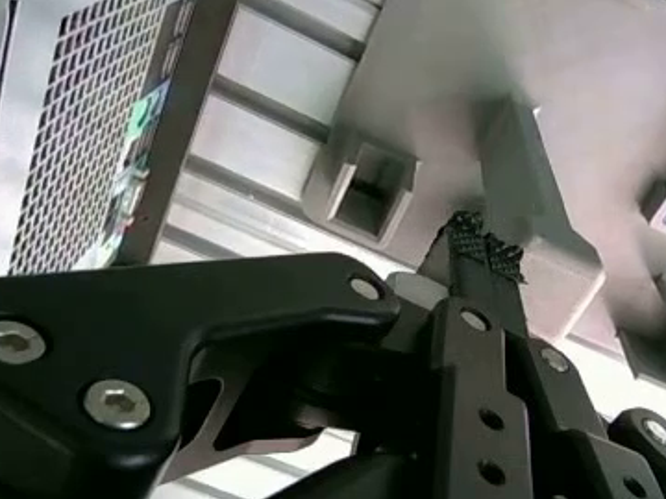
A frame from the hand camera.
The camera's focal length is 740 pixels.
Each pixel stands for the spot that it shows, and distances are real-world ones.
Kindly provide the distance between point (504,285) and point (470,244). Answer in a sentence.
I'd say 12 mm.
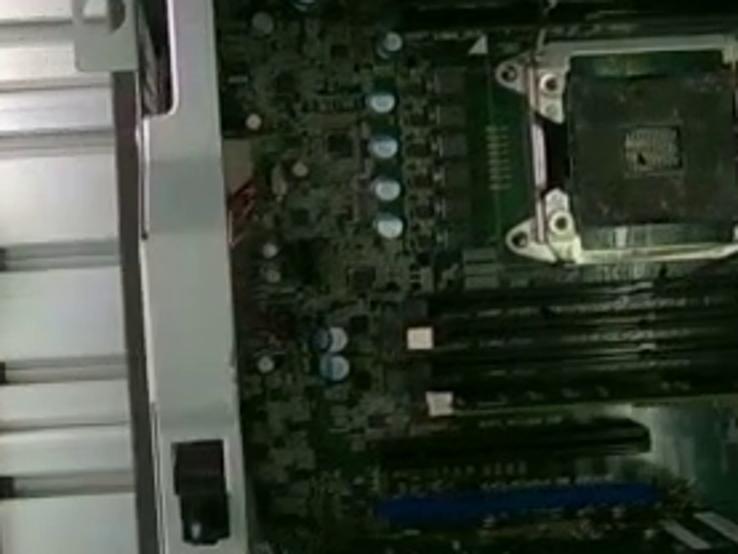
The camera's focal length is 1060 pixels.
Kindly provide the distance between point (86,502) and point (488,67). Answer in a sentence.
I'd say 203 mm.
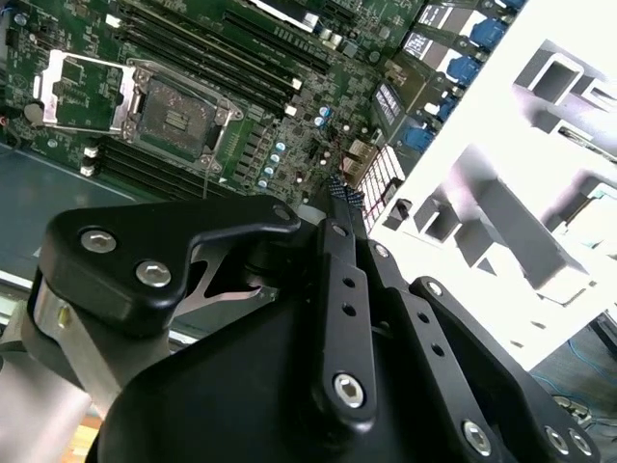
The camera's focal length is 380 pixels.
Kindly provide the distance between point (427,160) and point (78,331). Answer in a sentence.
I'd say 168 mm.
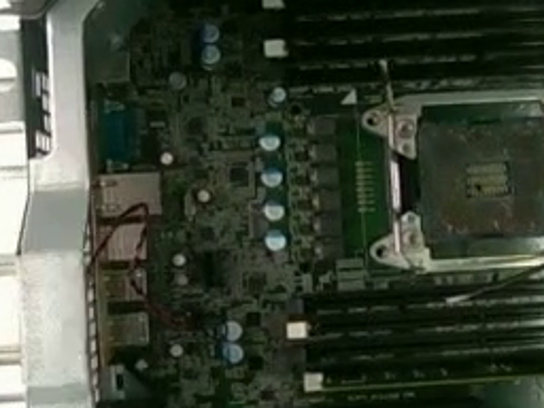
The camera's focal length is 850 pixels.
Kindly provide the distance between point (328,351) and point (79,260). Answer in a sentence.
I'd say 171 mm.
